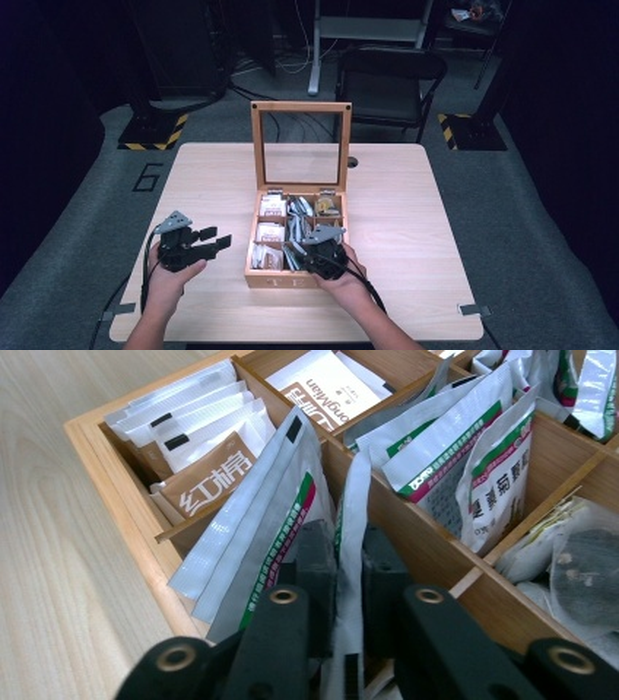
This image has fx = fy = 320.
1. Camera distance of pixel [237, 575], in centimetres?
8.7 centimeters, roughly.
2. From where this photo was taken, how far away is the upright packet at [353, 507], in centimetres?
Around 8.0 centimeters.
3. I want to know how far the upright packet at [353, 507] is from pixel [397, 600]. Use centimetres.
Roughly 2.5 centimeters.
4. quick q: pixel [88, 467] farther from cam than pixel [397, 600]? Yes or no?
yes
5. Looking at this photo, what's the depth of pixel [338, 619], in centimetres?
Pixel [338, 619] sits about 7.6 centimeters away.
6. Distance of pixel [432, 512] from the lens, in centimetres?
10.7 centimeters from the camera.
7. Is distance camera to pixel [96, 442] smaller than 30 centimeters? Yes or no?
yes
